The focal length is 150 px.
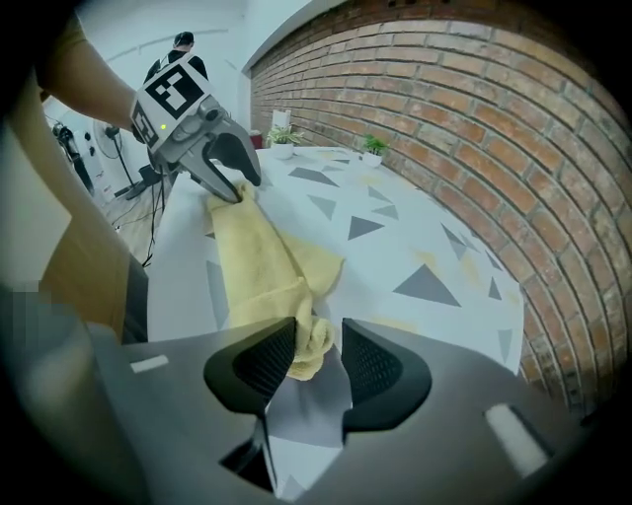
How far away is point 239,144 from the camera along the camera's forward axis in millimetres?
179

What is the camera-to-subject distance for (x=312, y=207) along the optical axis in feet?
0.77

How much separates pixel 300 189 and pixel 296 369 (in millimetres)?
268

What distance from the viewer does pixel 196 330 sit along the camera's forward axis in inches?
3.86

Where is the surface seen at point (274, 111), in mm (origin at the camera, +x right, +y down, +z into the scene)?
(-343, -1054, 899)

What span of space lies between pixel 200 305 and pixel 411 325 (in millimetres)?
210

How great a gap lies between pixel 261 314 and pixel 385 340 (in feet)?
0.31

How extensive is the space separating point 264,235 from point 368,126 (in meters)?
0.56

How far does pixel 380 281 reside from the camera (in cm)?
16.1

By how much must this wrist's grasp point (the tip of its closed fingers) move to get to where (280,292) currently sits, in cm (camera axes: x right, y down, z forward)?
(-2.4, -1.4, 1.4)

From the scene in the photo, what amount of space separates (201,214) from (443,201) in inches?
21.70

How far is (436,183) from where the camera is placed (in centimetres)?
33.0

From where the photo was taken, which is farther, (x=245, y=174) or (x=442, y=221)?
(x=442, y=221)

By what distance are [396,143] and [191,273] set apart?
1.920ft

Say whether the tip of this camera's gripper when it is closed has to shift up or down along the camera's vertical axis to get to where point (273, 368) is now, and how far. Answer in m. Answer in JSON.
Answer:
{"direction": "down", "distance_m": 0.020}

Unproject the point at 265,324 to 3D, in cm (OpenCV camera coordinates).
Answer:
(-3.5, 5.2, 8.8)

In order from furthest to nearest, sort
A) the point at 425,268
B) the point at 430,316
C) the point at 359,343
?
1. the point at 425,268
2. the point at 430,316
3. the point at 359,343

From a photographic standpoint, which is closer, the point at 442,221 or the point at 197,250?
the point at 197,250

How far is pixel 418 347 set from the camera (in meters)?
0.06

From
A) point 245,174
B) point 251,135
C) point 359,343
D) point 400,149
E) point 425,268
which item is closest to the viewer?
point 359,343

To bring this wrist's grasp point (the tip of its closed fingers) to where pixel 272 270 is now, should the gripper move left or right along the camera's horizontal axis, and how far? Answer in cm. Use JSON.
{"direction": "left", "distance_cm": 3.9}

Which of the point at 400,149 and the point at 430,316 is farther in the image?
the point at 400,149

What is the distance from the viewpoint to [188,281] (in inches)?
4.93

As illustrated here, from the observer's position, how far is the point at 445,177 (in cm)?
30.2

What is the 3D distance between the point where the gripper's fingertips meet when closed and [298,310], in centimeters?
1.2

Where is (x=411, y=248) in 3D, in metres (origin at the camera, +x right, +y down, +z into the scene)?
(0.143, 0.003, 0.206)

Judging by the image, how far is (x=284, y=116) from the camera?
757 mm
